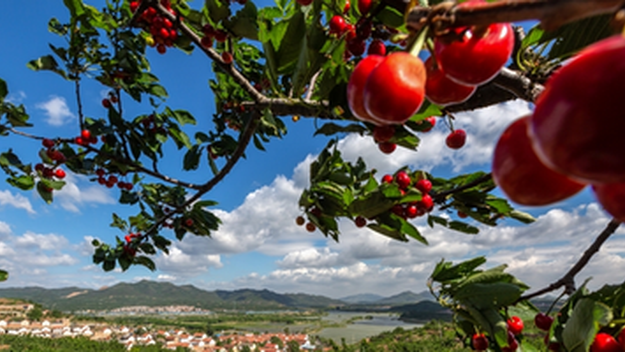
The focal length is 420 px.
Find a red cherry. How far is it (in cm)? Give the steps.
Pixel: (527, 171)
Endpoints: (499, 139), (557, 201)
Size in pixels = √((557 - 499)² + (201 - 139)²) = 85 px
Actual size ≈ 2.3 cm
Distance = focal length × actual size / size in pixels = 420 × 2.3 / 85 = 11.4 cm
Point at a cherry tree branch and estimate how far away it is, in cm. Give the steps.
Pixel: (578, 264)
Endpoints: (518, 300), (618, 224)
Size in pixels = √((618 - 518)² + (300 - 224)²) = 126 px
Actual size ≈ 9.6 cm
Distance = focal length × actual size / size in pixels = 420 × 9.6 / 126 = 32.0 cm
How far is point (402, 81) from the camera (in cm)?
13.2
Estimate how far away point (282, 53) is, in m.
0.257
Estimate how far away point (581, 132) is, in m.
0.098
